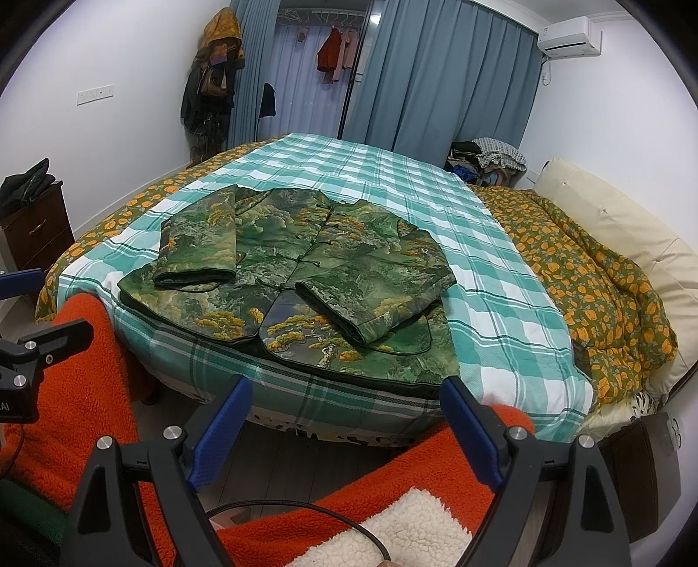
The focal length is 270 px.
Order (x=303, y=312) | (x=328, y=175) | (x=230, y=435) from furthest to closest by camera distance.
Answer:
1. (x=328, y=175)
2. (x=303, y=312)
3. (x=230, y=435)

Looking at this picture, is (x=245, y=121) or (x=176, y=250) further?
(x=245, y=121)

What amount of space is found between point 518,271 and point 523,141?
2.284 meters

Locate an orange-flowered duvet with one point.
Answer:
[602,279]

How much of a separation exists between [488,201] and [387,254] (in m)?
1.225

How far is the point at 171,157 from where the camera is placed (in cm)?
193.2

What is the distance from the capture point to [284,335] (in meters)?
0.335

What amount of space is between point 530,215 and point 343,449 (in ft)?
4.280

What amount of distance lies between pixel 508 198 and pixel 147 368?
1.797m

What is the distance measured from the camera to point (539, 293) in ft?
2.189

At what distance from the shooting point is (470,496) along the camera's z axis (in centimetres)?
17.4

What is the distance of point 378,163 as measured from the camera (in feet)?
4.546

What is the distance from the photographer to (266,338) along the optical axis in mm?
323

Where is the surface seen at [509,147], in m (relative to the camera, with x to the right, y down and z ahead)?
(1.572, -1.461, 1.904)

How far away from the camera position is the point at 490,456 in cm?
6.6

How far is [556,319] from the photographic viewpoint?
22.49 inches

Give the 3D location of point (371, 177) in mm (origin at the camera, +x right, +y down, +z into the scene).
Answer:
(120, -553, 1115)

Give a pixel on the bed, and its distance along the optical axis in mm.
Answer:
(515, 305), 591 mm

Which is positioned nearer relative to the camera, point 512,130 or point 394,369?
point 394,369
